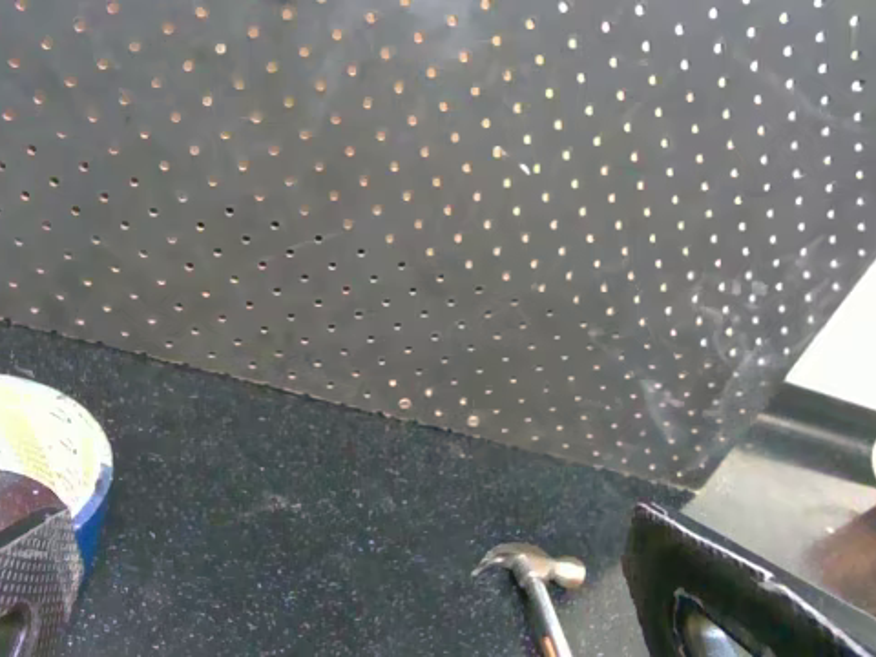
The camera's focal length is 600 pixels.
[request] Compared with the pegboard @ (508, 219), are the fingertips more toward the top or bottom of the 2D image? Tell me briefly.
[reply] The fingertips are closer to the bottom edge than the pegboard @ (508, 219).
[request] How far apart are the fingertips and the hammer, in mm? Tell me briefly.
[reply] Straight-line range from the fingertips to the hammer: 248 millimeters.
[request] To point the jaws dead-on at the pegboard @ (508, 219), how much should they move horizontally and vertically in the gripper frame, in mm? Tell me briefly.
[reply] Shift 83 millimeters to the right and 30 millimeters down.
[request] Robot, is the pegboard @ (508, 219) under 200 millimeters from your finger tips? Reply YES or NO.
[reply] NO.
